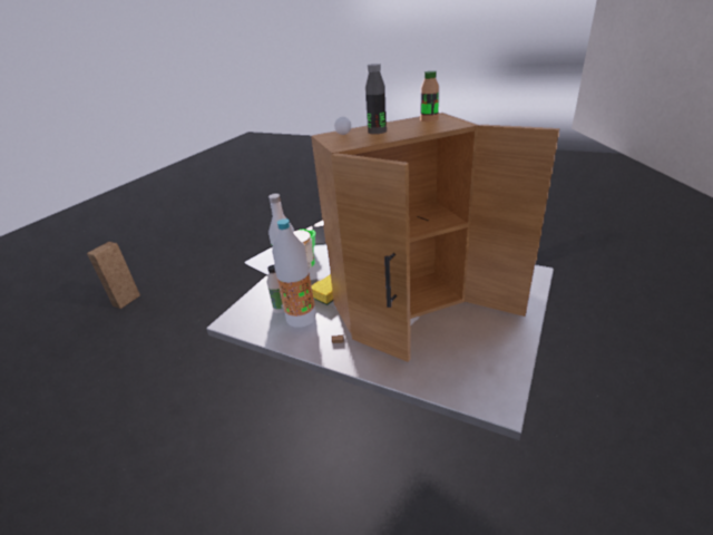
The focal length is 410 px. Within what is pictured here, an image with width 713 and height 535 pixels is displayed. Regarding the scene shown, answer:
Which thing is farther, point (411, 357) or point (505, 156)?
point (411, 357)

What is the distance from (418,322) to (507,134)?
531 mm

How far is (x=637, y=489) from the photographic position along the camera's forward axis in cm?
163.3

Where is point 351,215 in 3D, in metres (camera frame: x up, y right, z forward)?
(0.112, -0.011, 0.894)

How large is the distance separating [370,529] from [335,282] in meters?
1.063

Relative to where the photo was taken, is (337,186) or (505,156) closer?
(337,186)

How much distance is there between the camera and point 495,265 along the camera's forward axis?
1101 mm

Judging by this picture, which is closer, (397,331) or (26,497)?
(397,331)

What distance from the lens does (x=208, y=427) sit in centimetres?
204.0

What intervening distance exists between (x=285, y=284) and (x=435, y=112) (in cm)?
57.2

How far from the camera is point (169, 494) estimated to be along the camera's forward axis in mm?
1768

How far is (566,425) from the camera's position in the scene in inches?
74.64

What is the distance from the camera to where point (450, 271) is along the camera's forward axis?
123.0cm

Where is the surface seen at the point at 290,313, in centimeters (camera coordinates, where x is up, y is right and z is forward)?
(-12.9, -18.5, 115.7)

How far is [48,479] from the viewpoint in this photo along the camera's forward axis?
73.62 inches

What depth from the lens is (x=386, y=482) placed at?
1.739 metres

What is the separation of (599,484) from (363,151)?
1667mm

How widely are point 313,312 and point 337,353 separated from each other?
0.161 meters

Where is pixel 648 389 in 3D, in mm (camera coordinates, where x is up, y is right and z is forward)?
(-595, 1426, 2024)

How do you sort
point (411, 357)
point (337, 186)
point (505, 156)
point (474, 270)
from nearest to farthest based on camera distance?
point (337, 186)
point (505, 156)
point (411, 357)
point (474, 270)

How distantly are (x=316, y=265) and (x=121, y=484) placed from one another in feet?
4.471

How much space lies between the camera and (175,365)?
2.427 m

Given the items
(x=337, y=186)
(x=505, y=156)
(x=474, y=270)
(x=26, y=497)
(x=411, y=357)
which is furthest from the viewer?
(x=26, y=497)
